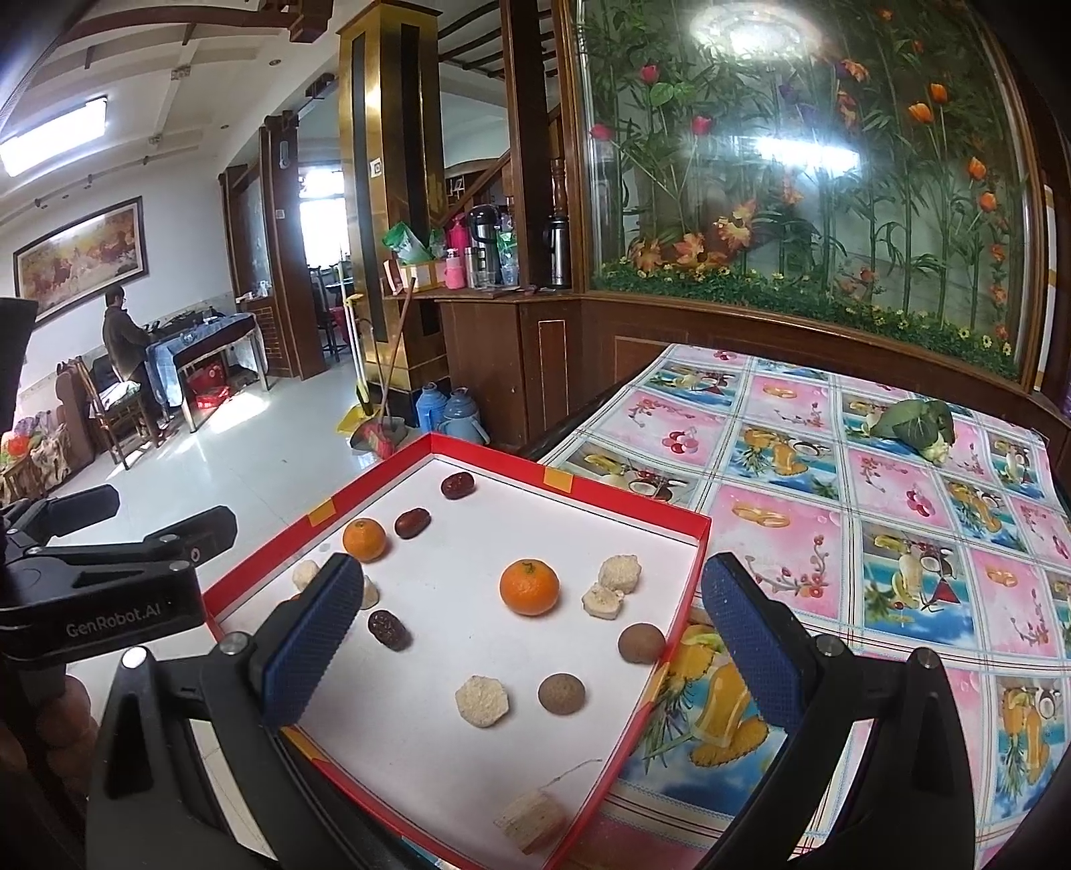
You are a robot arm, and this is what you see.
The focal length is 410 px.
<question>The fruit-patterned cloth at (745, 451) doesn't move, so does the orange at (526, 587) have to travel farther from the camera or closer to the camera to get to it?</question>
<answer>farther</answer>
<question>Going by the photo, to move the orange at (526, 587) to where the fruit-patterned cloth at (745, 451) is, would you go right or left?</question>
<answer>right</answer>
<question>Tell me whether the orange at (526, 587) needs to go down or up in the image to reach the fruit-patterned cloth at (745, 451).</question>
<answer>up</answer>
<question>Do you think the orange at (526, 587) is too wide for the gripper fingers if they open to 1.9 cm? Return a boolean.</question>
<answer>true</answer>
<question>in this photo, which way does the fruit-patterned cloth at (745, 451) have to slide to end up at the tray at (385, 729): right or left?</question>
<answer>left</answer>
<question>Look at the fruit-patterned cloth at (745, 451). Is the tray at (385, 729) farther from the camera than that, or closer?</question>
<answer>closer</answer>
<question>Compared with the orange at (526, 587), is the tray at (385, 729) down or up in the picture?</question>
<answer>down</answer>
